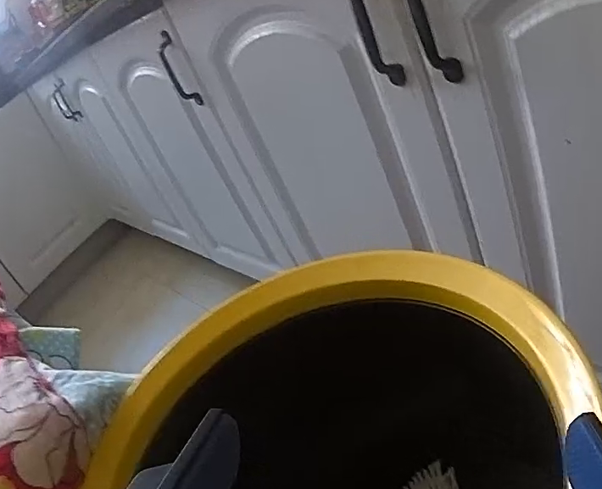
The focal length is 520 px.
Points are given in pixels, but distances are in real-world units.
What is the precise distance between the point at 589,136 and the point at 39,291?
1870 millimetres

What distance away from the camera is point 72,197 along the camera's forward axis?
5.796 feet

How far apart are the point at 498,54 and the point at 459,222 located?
0.684ft

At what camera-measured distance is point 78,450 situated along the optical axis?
0.851 ft

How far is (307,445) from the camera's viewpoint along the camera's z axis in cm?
35.8

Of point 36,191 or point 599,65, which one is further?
point 36,191

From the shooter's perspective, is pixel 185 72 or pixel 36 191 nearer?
pixel 185 72

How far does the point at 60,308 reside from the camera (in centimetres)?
172.8

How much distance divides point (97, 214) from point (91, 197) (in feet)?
0.242

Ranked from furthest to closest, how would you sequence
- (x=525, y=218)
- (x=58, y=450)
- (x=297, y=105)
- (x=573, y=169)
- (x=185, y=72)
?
1. (x=185, y=72)
2. (x=297, y=105)
3. (x=525, y=218)
4. (x=573, y=169)
5. (x=58, y=450)

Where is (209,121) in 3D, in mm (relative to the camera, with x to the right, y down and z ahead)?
(-144, -188, 780)

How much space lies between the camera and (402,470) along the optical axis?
14.55 inches

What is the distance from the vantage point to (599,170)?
1.159ft

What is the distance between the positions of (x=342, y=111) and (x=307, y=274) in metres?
0.279

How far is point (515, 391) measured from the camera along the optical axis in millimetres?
240

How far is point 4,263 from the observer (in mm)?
1647

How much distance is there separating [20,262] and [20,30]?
1012 mm

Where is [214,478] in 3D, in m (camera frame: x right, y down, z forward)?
(-0.020, 0.048, 0.101)

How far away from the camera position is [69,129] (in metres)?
1.476

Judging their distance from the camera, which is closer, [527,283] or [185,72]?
[527,283]

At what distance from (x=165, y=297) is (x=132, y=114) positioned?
0.578 metres

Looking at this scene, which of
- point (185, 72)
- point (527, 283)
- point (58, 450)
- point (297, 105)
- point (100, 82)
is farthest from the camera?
point (100, 82)

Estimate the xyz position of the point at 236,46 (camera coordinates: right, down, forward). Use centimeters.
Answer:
(-8.6, -23.9, 59.8)
